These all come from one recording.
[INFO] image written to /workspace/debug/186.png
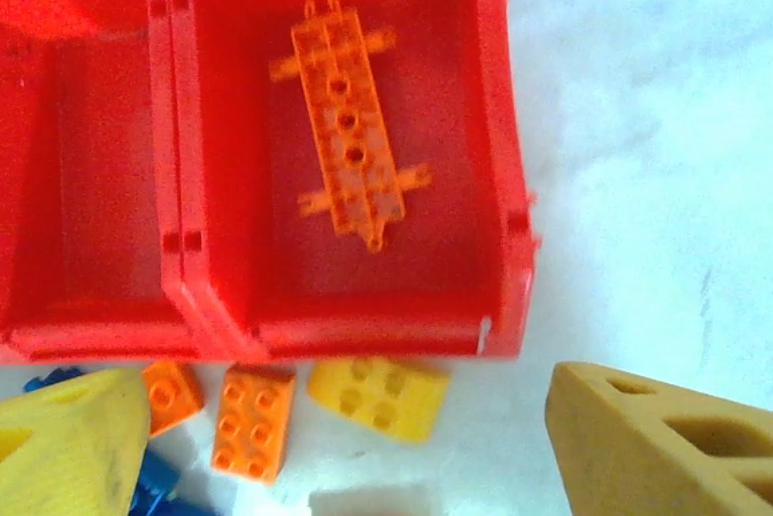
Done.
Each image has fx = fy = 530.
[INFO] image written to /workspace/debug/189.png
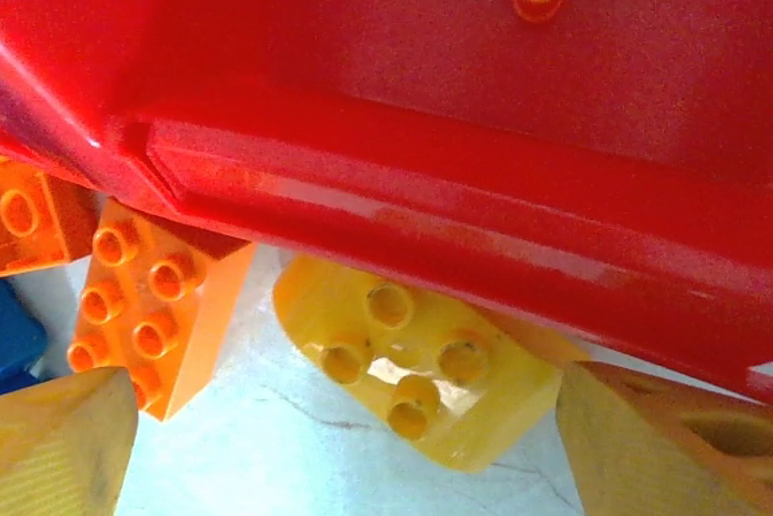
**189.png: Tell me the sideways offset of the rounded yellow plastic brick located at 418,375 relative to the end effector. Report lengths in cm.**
right 1.4

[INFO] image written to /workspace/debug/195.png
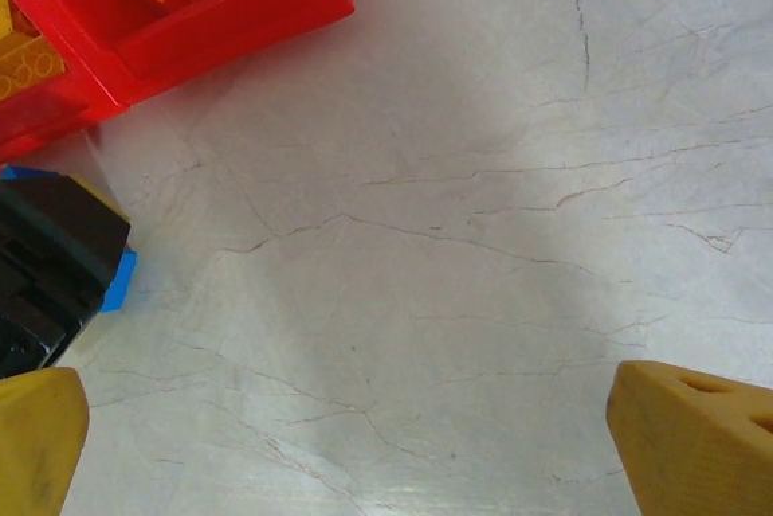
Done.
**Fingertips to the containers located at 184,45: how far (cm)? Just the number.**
17.9

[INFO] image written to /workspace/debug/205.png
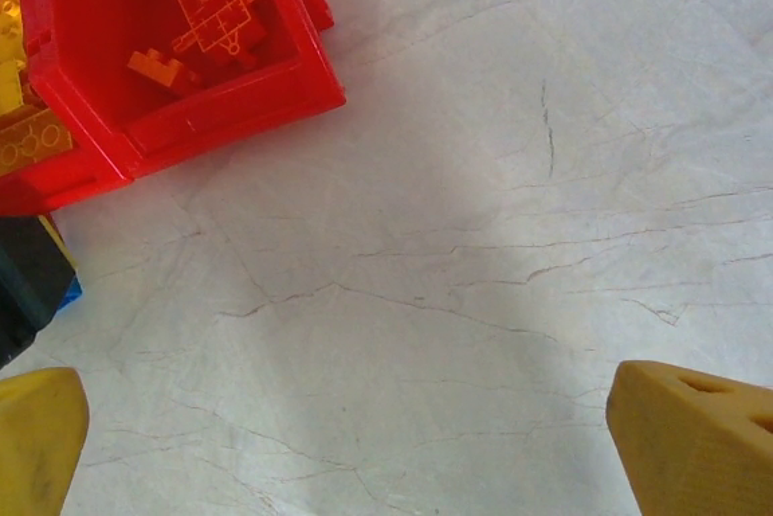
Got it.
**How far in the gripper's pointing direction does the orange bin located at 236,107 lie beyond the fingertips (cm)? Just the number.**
16.7

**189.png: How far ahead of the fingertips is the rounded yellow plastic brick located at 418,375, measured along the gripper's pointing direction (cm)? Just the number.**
0.7

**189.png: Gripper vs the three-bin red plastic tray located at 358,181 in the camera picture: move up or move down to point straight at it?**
up

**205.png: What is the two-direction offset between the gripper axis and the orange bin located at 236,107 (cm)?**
left 4.8, up 0.2

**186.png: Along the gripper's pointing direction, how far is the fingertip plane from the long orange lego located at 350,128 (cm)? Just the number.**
15.6

